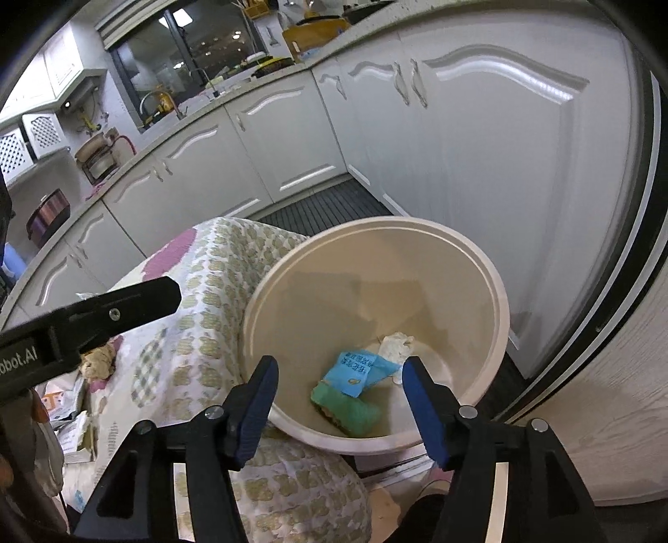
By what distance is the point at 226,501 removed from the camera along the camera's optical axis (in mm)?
42

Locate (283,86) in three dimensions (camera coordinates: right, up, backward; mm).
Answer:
(-259, 1037, -936)

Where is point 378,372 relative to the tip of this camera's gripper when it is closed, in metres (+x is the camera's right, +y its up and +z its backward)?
(0.065, -0.083, -0.262)

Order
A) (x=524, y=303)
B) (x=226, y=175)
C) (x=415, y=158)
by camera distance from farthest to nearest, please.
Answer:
(x=226, y=175)
(x=415, y=158)
(x=524, y=303)

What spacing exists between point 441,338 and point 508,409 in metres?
0.190

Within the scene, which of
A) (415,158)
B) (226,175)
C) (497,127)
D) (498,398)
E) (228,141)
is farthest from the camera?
(226,175)

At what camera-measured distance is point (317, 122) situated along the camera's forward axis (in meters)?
1.117

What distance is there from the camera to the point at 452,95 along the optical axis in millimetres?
298

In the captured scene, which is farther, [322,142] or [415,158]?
[322,142]

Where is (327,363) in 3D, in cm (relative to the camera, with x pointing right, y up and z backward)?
(-1.4, -10.9, -41.2)

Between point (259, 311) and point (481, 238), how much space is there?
0.438 meters

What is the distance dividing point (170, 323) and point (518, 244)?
1.615ft

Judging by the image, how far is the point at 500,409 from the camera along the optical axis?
1.477ft

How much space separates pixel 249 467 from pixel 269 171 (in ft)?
4.609

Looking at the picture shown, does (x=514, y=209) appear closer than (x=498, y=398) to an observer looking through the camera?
Yes

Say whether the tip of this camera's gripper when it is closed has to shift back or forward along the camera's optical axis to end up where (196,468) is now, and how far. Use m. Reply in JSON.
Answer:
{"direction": "back", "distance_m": 0.079}

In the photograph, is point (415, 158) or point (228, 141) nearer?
point (415, 158)

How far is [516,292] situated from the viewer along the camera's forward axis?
0.406 m

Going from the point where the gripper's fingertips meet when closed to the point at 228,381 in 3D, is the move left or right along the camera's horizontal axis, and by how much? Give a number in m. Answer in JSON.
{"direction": "left", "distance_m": 0.081}

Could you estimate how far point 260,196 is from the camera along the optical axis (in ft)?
4.403

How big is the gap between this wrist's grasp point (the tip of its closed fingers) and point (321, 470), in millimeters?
119

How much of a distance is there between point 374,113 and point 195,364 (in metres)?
0.778

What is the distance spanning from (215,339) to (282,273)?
5.65 inches

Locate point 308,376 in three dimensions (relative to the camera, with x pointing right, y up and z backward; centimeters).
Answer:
(-4.1, -11.8, -36.9)

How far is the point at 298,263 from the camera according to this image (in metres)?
0.322

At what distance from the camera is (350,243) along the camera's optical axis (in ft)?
1.084

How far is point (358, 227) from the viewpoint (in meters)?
0.318
